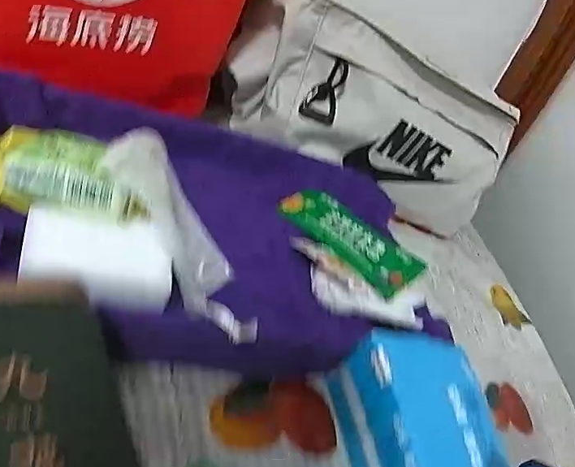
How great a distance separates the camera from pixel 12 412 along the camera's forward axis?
138 mm

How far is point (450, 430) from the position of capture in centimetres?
25.1

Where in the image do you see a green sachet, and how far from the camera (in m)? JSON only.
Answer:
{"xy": [357, 240], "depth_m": 0.409}

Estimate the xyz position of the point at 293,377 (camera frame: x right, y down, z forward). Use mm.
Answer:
(5, 86, 294)

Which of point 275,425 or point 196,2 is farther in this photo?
point 196,2

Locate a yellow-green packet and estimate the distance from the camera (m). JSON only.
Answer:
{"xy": [55, 171], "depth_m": 0.249}

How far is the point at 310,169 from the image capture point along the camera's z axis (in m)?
0.454

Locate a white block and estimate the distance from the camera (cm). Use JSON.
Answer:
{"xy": [96, 257], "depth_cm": 24.1}

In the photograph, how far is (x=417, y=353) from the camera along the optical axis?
0.282 meters

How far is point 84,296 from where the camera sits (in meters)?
0.191

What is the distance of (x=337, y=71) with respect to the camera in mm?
439

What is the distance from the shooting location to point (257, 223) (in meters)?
0.392

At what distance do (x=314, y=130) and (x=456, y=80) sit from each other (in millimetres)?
179

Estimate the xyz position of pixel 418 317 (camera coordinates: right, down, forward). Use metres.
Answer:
(0.100, 0.057, 0.363)

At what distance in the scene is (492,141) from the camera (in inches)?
21.62

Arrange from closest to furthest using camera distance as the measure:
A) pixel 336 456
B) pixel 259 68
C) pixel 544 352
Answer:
pixel 336 456 → pixel 259 68 → pixel 544 352

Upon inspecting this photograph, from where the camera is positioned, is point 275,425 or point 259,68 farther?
point 259,68

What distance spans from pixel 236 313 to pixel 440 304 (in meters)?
0.239

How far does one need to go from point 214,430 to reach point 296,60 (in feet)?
1.077

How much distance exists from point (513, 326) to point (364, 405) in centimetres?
33.1
